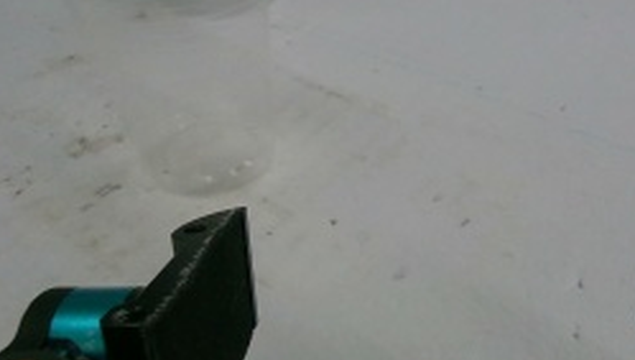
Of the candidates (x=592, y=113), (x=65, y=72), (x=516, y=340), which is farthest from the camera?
(x=65, y=72)

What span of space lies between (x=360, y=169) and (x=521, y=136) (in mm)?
69

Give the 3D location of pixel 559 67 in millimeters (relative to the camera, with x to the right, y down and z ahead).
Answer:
(117, -55, 259)

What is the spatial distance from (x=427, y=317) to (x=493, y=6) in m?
0.22

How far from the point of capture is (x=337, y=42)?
0.29 metres

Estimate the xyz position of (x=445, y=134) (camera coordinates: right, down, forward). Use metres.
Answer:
(0.052, -0.019, 0.224)

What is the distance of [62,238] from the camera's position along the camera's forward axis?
0.631 ft

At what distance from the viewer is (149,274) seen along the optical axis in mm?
178

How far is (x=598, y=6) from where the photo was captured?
1.015ft

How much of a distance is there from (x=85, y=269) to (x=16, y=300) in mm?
20

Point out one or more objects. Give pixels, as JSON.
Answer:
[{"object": "single cup", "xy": [167, 65]}]

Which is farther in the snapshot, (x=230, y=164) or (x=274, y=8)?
(x=274, y=8)

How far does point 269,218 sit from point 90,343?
11.7 cm

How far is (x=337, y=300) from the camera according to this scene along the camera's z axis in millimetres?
165

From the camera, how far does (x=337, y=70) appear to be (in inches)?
10.51

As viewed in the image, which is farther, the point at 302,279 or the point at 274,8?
the point at 274,8

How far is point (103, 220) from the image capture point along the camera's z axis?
0.20 meters

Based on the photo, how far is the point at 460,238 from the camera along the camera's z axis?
180mm
